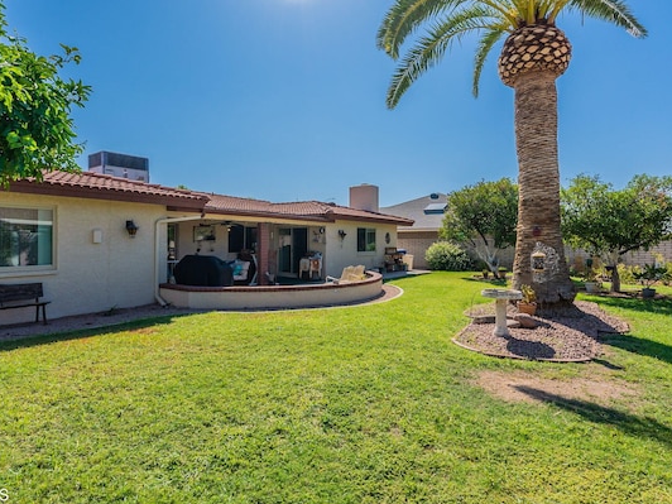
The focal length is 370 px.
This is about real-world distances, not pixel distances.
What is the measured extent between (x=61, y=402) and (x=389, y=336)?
18.5ft

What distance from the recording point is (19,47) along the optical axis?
11.3 feet

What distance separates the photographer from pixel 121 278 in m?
10.3

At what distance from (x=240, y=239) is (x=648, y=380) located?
48.3 feet

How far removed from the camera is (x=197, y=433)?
3790 millimetres

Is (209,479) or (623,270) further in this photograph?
(623,270)

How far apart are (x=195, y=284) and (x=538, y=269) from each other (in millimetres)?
9753

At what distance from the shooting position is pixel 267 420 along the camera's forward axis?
413cm

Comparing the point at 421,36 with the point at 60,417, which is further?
the point at 421,36

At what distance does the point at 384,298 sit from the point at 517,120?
22.2 feet

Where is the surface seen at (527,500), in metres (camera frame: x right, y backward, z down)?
(1.53, -3.04, 2.00)

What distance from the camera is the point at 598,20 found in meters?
11.2

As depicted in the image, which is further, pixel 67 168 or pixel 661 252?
pixel 661 252

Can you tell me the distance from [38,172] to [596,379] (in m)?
7.77

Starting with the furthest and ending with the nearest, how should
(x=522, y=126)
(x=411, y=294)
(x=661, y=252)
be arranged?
1. (x=661, y=252)
2. (x=411, y=294)
3. (x=522, y=126)

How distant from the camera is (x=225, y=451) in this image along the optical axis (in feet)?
11.5

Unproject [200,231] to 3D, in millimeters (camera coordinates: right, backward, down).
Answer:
(-5752, -15360, -853)

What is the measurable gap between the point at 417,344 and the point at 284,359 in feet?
8.92

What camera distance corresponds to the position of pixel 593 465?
3.54 m

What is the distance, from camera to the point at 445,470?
3.37 m

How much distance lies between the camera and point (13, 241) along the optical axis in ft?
27.5

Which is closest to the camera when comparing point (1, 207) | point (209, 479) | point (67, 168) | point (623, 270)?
point (209, 479)

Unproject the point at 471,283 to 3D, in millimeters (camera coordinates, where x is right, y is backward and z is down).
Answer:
(6357, -17616, 1484)
